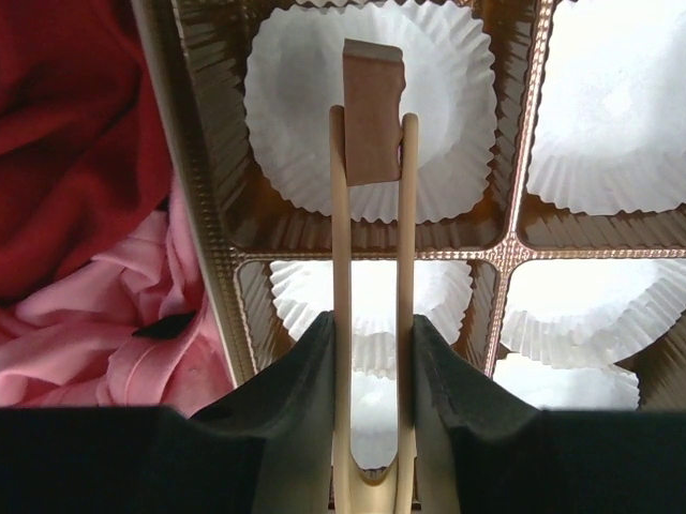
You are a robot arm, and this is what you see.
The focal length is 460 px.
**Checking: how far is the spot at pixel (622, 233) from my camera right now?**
Estimated at 15.3 cm.

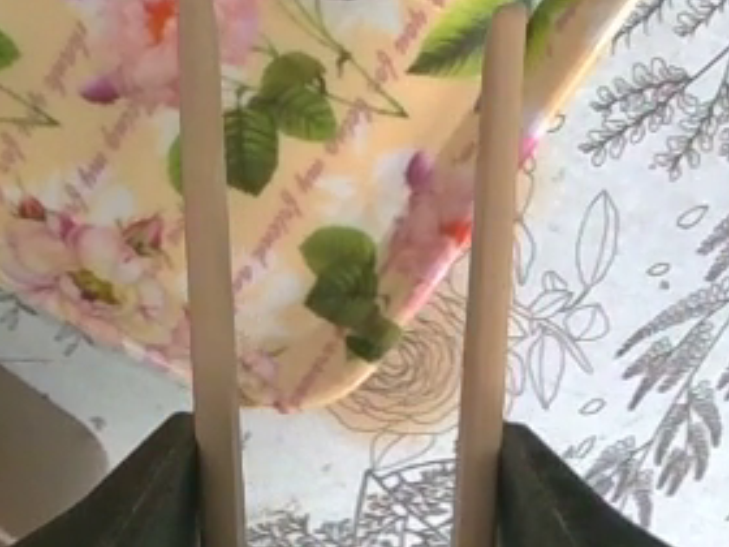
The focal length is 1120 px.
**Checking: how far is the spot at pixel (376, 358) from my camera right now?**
Estimated at 22.2 cm.

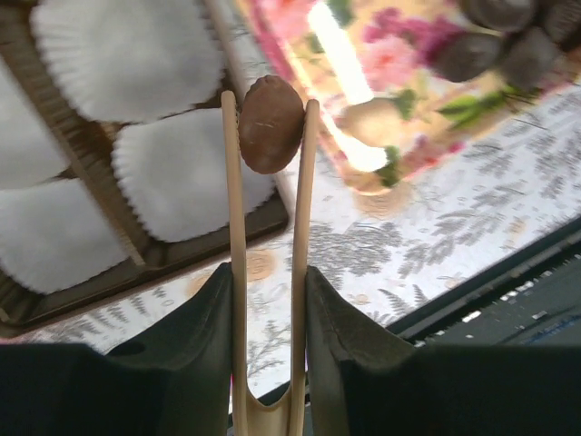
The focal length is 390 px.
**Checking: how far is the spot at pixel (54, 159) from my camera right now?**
Estimated at 23.5 cm.

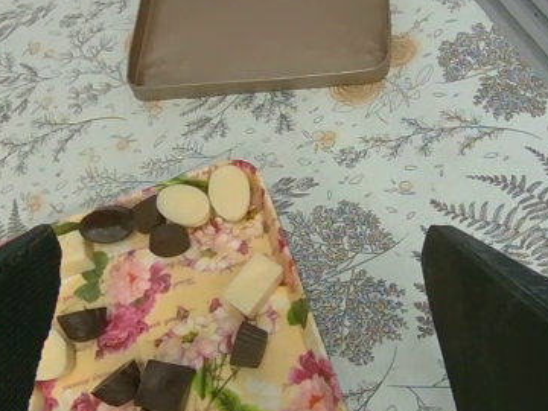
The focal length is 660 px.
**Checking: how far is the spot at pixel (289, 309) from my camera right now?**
Estimated at 40.2 cm.

